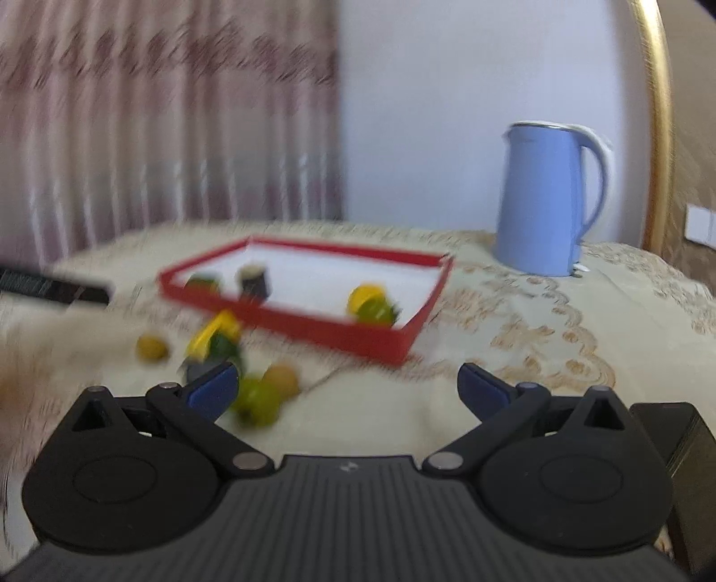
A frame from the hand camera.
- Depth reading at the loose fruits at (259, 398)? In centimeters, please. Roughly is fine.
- 19 cm
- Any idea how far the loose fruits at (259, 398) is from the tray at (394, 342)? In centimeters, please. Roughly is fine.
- 11 cm
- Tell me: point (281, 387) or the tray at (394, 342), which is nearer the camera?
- point (281, 387)
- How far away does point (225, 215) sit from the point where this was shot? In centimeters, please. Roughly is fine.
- 115 cm
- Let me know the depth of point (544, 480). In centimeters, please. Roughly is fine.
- 4 cm
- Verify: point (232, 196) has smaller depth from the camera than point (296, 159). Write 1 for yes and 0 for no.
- 1
